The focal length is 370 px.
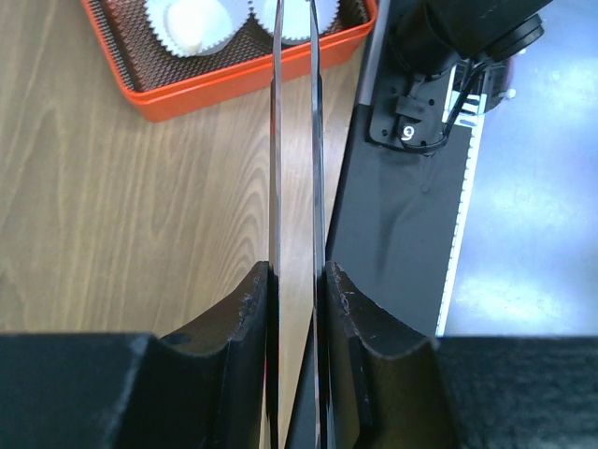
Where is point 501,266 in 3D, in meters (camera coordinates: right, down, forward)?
(0.202, 0.039, 0.368)

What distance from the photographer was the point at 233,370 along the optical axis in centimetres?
6.4

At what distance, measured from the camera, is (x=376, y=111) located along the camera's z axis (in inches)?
13.08

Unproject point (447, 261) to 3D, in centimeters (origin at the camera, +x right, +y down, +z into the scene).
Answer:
(14.1, 3.3, 35.5)

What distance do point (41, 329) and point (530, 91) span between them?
1.646ft

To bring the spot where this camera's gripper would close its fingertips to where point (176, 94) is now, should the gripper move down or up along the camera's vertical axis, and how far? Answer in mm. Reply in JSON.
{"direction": "up", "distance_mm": 113}

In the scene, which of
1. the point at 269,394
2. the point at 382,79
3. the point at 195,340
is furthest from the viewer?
the point at 382,79

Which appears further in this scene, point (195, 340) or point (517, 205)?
point (517, 205)

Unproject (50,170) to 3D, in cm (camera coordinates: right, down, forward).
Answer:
(-20.1, -4.5, 28.9)

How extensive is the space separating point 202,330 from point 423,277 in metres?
0.305

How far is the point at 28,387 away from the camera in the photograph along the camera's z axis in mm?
31

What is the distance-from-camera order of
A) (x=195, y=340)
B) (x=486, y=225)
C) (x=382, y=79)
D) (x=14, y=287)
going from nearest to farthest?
(x=195, y=340), (x=14, y=287), (x=382, y=79), (x=486, y=225)

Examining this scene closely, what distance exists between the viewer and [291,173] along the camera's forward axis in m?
0.327

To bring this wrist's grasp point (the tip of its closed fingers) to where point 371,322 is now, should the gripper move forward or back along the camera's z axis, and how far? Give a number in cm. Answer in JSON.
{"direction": "back", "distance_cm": 6.4}

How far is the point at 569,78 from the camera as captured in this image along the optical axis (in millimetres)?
380

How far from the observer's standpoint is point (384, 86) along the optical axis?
1.094 feet

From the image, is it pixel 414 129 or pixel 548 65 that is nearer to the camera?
pixel 414 129

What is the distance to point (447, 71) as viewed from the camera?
336 mm

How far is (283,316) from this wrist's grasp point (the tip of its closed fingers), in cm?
18.9

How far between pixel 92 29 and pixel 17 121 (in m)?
0.095

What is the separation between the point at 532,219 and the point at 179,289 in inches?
13.88

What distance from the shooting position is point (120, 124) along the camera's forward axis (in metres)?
0.299

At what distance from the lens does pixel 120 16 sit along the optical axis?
0.286 meters

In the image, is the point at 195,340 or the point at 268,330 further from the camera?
the point at 268,330

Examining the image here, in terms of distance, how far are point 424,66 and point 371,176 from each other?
105 millimetres

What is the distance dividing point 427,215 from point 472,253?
0.062 meters

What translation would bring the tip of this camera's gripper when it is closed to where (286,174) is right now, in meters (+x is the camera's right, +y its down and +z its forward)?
(-0.012, -0.065, 0.177)
